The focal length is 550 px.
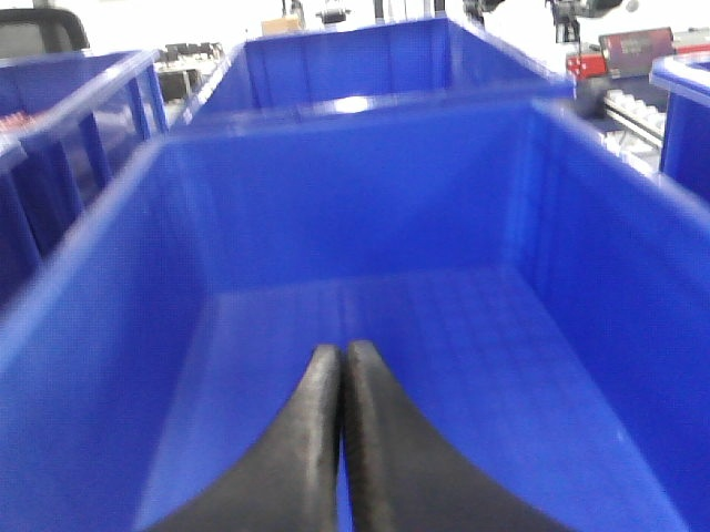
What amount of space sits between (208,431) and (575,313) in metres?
0.279

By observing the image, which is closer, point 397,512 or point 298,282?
point 397,512

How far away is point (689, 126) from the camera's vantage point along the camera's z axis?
18.65 inches

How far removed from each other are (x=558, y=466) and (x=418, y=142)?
267 millimetres

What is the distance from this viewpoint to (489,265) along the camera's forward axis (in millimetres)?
522

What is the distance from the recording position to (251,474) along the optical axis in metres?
0.069

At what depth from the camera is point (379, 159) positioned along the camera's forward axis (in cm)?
47.1

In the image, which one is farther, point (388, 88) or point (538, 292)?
point (388, 88)

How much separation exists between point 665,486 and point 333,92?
74.7 centimetres

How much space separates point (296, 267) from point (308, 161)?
0.358ft

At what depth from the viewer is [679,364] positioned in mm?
290

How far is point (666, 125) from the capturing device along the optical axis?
0.517m

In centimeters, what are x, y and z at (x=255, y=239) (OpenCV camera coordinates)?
(-8.2, 0.0, 50.5)

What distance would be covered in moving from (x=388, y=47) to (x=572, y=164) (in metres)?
0.558

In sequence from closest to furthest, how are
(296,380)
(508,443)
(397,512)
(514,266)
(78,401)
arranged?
1. (397,512)
2. (78,401)
3. (508,443)
4. (296,380)
5. (514,266)

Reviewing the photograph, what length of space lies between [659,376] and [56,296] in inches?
12.88

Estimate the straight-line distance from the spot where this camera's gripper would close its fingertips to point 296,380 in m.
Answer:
0.308

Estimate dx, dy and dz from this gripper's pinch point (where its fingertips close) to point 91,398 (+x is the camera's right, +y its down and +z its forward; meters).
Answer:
(-0.136, 0.056, 0.172)

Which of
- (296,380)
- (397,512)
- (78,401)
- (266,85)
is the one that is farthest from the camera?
(266,85)

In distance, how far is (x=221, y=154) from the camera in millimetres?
463

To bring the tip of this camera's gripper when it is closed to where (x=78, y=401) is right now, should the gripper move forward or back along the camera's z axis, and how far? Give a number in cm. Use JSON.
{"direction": "forward", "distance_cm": 15.8}

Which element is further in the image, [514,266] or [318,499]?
[514,266]

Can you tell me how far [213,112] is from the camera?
1.973 feet

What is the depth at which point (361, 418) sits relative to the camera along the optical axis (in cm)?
9.0

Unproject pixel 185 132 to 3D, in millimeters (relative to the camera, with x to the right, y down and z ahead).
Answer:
(-135, -92, 465)

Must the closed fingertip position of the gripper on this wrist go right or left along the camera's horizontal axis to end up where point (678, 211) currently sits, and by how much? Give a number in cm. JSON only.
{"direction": "right", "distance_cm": 17.3}

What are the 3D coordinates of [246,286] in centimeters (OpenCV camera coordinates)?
(-9.4, 4.6, 52.9)
